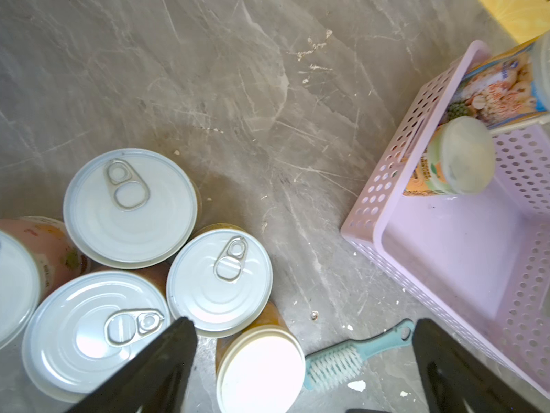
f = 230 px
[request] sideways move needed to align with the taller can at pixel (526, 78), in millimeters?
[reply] 196 millimeters to the right
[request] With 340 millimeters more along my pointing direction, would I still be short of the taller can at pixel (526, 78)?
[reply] no
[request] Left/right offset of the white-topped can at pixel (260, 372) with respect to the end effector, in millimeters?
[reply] 29 millimeters to the left
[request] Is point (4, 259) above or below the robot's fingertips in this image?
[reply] above
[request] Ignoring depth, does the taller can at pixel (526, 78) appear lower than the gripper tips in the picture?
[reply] no
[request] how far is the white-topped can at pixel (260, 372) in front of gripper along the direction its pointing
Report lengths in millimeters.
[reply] about 33 millimeters
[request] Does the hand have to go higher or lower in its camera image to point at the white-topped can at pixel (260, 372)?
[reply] down
